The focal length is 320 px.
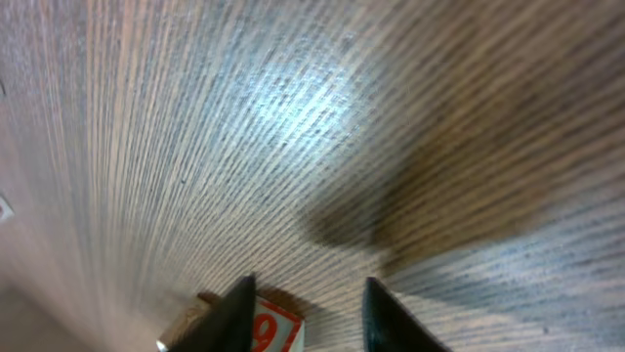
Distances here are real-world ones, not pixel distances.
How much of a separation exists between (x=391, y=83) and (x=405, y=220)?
36 mm

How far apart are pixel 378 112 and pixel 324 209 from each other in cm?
3.5

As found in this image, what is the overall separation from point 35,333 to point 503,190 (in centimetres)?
89.3

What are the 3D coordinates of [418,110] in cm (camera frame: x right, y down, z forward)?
(2.2, -1.3, 6.3)

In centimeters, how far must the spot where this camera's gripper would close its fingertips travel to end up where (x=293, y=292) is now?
3.6

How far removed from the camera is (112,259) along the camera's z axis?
0.707ft

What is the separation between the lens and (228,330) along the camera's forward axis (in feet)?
0.21

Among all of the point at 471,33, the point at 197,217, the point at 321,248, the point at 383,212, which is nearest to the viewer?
the point at 471,33

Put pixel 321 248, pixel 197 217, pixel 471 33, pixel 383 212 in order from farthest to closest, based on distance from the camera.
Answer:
pixel 197 217
pixel 321 248
pixel 383 212
pixel 471 33

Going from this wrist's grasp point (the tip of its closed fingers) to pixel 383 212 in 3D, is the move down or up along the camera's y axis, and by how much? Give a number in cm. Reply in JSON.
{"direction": "up", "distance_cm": 2.5}

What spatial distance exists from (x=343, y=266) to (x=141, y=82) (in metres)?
0.09

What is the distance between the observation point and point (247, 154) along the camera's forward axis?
93mm

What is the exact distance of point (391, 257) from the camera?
0.297ft

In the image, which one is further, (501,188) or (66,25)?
(66,25)

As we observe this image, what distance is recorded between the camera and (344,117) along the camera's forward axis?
7.2 centimetres

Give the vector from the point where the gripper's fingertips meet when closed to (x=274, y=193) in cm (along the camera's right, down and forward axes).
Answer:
(-1.0, -2.9, 0.3)

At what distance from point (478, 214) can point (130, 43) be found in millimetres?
101

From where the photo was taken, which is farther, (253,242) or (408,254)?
(253,242)

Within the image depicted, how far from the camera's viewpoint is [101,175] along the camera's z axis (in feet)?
0.48

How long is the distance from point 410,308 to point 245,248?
0.06 metres

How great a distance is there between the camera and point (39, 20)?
102mm

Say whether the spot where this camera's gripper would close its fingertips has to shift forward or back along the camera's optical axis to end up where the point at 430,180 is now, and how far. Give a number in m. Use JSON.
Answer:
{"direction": "back", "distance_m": 0.024}

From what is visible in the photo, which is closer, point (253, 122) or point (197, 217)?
point (253, 122)

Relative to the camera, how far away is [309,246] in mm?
105

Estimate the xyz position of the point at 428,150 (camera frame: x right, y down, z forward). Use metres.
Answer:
(0.025, -0.005, 0.067)

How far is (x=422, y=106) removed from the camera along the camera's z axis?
62 millimetres

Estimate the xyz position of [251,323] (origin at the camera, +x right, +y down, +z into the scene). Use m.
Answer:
(-0.016, 0.040, 0.085)
